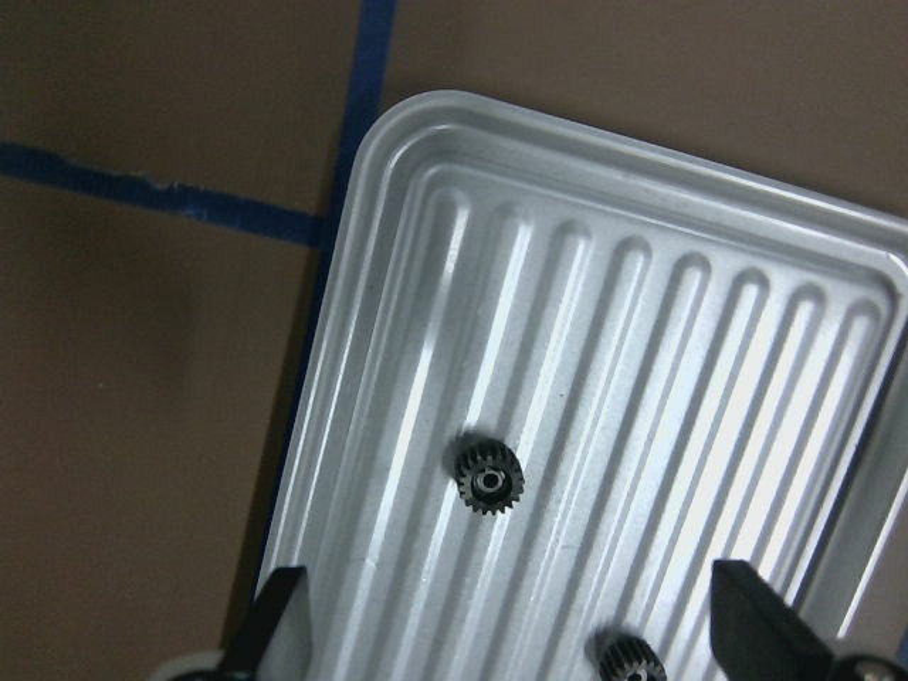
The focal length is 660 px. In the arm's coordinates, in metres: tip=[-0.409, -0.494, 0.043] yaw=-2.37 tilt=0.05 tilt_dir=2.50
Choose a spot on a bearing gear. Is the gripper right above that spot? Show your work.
Bearing gear: at (490, 474)
Going straight down, the gripper lands at: (493, 497)
Error right in the picture ≈ -0.002 m
Error up in the picture ≈ 0.007 m
Picture right, in the arm's axes = (cos(yaw), sin(yaw)) = (cos(-2.37), sin(-2.37)) = (-0.717, -0.697)
Picture up, in the arm's axes = (-sin(yaw), cos(yaw)) = (0.697, -0.717)
Move = error right × picture right + error up × picture up = -0.002 × (-0.717, -0.697) + 0.007 × (0.697, -0.717) = (0.006, -0.004) m
New position = tip + move = (-0.409, -0.494) + (0.006, -0.004) = (-0.403, -0.498) m
Length of the move = √(0.006² + (-0.004)²) = 0.007 m
Lined up (within 0.02 m)? 0.007 < 0.02, so yes
